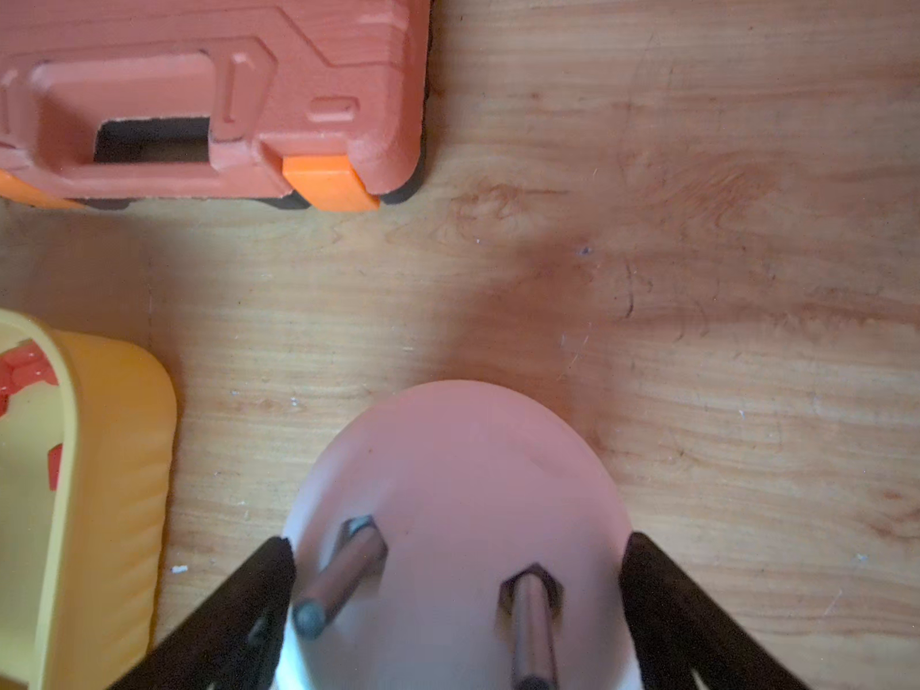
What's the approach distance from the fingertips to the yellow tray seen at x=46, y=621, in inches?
Roughly 1.2 inches.

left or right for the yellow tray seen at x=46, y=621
Left.

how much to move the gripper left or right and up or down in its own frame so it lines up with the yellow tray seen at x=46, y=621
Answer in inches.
Left: 6.7 inches, then down: 3.2 inches.

